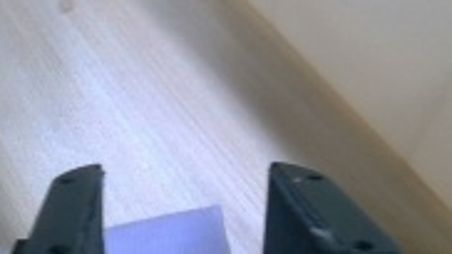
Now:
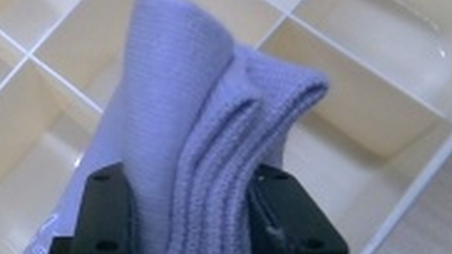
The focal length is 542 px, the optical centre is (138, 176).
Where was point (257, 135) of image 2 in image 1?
moved
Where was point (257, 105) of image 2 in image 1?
moved
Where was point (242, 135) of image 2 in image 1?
moved
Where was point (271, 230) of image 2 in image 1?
on the gripper
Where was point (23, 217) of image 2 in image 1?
out of view
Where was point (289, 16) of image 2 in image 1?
out of view
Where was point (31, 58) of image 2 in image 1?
out of view
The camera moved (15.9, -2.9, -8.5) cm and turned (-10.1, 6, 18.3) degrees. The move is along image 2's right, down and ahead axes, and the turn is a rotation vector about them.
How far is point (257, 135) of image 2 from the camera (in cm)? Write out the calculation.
Match in image 1: it moved, so can't triangulate
Depth ≈ 9.4 cm
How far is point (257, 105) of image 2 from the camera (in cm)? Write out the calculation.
Match in image 1: it moved, so can't triangulate
Depth ≈ 9.3 cm
